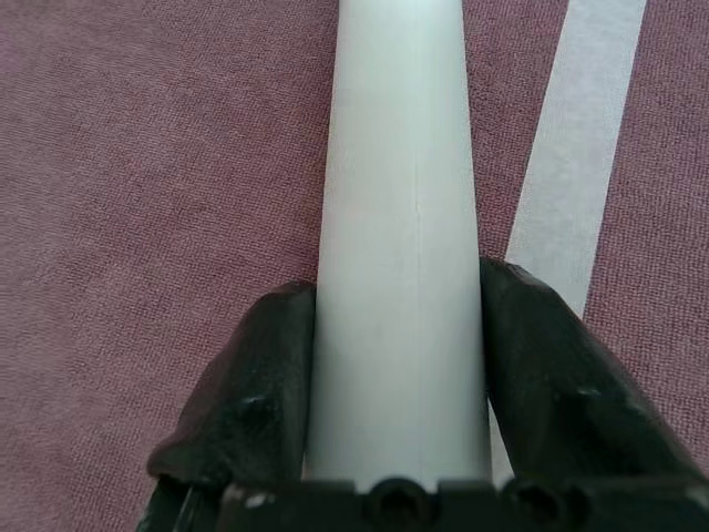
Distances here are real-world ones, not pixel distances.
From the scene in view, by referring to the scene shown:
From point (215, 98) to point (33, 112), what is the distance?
5.8 centimetres

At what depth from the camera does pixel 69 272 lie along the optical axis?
12.2cm

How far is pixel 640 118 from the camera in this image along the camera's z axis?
0.392ft

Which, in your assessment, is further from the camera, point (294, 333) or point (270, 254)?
point (270, 254)

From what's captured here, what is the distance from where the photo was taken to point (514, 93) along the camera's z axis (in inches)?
4.81

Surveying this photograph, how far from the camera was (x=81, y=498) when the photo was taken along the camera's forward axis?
0.106 m

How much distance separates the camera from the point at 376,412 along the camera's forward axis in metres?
0.077

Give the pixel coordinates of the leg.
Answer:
(404, 222)

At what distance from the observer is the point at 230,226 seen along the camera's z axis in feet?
0.396

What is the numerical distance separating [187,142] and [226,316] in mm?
54

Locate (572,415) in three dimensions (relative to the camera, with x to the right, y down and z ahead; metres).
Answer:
(0.029, 0.021, 0.060)

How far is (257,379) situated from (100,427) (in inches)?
2.83

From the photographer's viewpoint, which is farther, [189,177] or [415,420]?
[189,177]

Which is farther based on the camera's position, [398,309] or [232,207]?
[232,207]

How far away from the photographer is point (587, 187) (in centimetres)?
11.3

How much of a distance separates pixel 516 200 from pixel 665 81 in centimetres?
5.7

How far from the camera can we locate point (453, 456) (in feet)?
0.248

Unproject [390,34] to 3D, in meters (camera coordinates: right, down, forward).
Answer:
(0.008, -0.052, 0.102)
